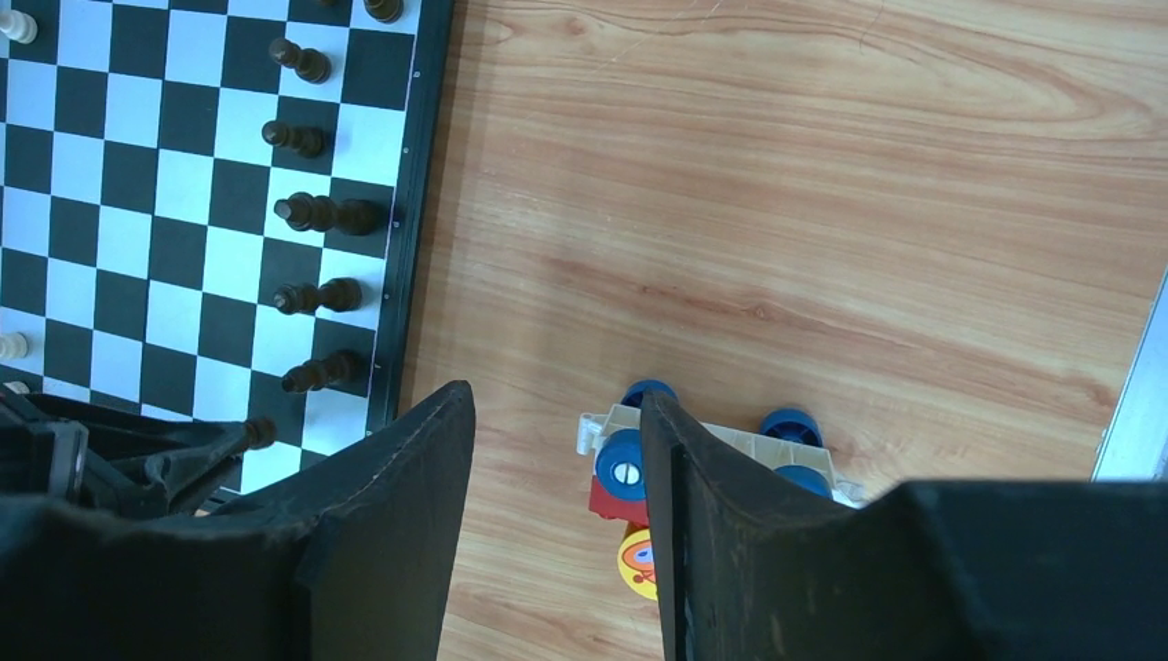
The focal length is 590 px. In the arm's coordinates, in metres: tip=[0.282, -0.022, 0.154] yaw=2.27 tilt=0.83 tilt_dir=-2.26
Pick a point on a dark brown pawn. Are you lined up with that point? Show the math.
Dark brown pawn: at (298, 58)
Going straight down, the gripper lands at: (626, 345)
Offset right in the picture ≈ -0.145 m
Offset up in the picture ≈ 0.135 m
Picture right, in the arm's axes = (cos(yaw), sin(yaw)) = (cos(2.27), sin(2.27)) = (-0.644, 0.765)
Picture up, in the arm's axes = (-sin(yaw), cos(yaw)) = (-0.765, -0.644)
Move = offset right × picture right + offset up × picture up = -0.145 × (-0.644, 0.765) + 0.135 × (-0.765, -0.644) = (-0.010, -0.198) m
New position = tip + move = (0.282, -0.022) + (-0.010, -0.198) = (0.272, -0.220) m
Distance to move = √((-0.010)² + (-0.198)²) = 0.198 m
Lined up (within 0.02 m)? 0.198 ≥ 0.02, so no
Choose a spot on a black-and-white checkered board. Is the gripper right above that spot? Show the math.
Black-and-white checkered board: at (152, 251)
Going straight down, the gripper lands at: (626, 345)
Offset right in the picture ≈ -0.259 m
Offset up in the picture ≈ 0.051 m
Picture right, in the arm's axes = (cos(yaw), sin(yaw)) = (cos(2.27), sin(2.27)) = (-0.644, 0.765)
Picture up, in the arm's axes = (-sin(yaw), cos(yaw)) = (-0.765, -0.644)
Move = offset right × picture right + offset up × picture up = -0.259 × (-0.644, 0.765) + 0.051 × (-0.765, -0.644) = (0.128, -0.231) m
New position = tip + move = (0.282, -0.022) + (0.128, -0.231) = (0.410, -0.253) m
Distance to move = √(0.128² + (-0.231)²) = 0.264 m
Lined up (within 0.02 m)? 0.264 ≥ 0.02, so no
